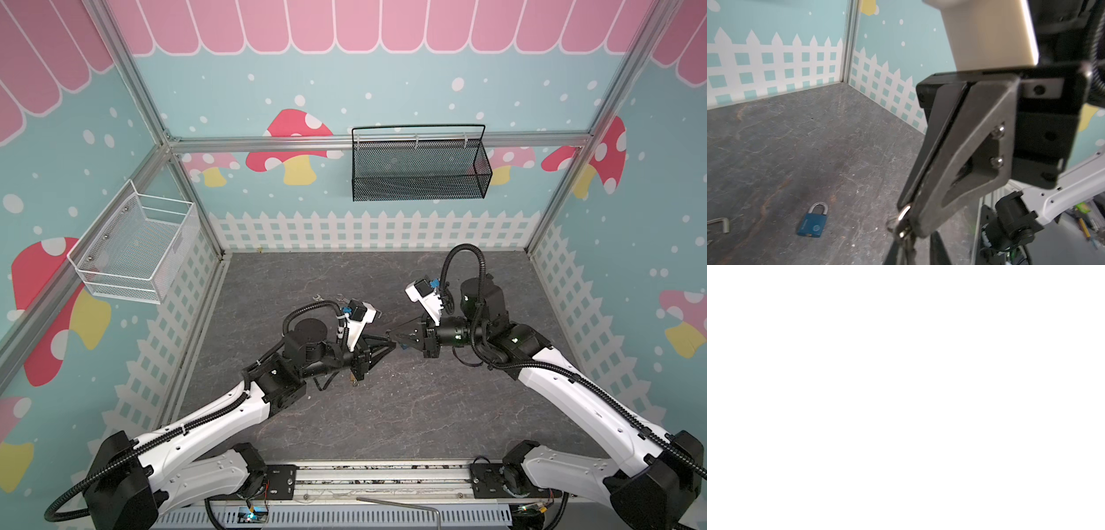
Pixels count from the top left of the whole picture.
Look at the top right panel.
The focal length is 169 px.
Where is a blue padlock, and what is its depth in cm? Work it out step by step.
Location: (812, 225)
Edge pixels: (805, 216), (825, 225)
Size in the image = sqrt((825 - 805)**2 + (225 - 216)**2) = 22 px
Real size ~ 3.9 cm
Depth = focal length * real size / size in the image = 169 * 3.9 / 22 = 30.0 cm
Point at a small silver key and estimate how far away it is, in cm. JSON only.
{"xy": [911, 250], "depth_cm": 8.2}
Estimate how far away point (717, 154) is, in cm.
34.1
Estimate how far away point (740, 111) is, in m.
0.436
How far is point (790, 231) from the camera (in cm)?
29.7
